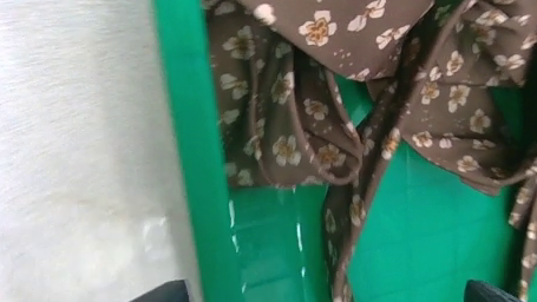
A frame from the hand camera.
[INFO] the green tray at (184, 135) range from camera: 13.1 cm
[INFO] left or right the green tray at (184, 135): Left
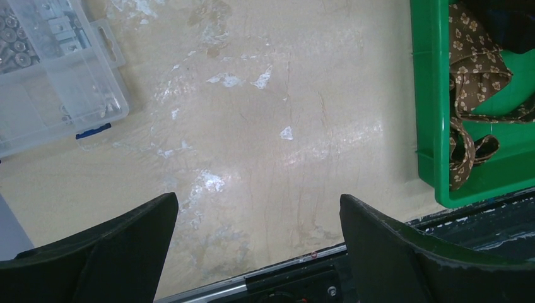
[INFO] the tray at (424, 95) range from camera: 32.2 cm
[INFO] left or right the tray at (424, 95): Right
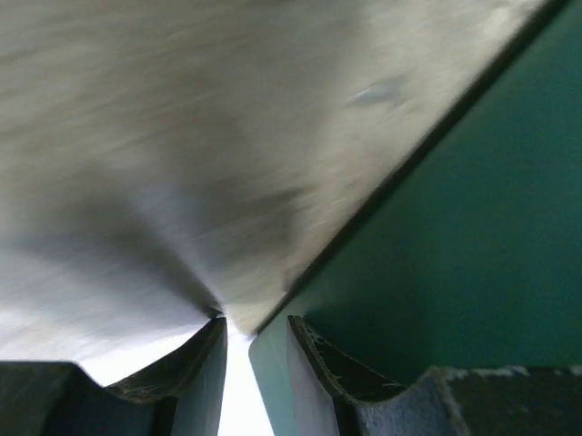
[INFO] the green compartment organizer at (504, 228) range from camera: 8.0 cm
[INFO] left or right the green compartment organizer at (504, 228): Right
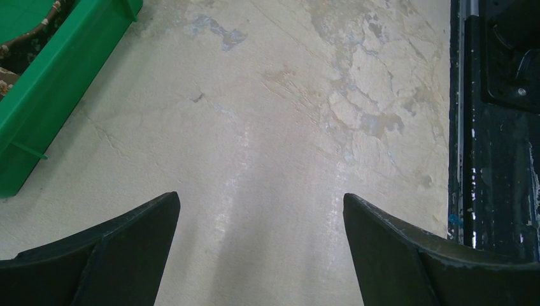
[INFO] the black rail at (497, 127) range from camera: 29.4 cm
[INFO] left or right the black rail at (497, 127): Right
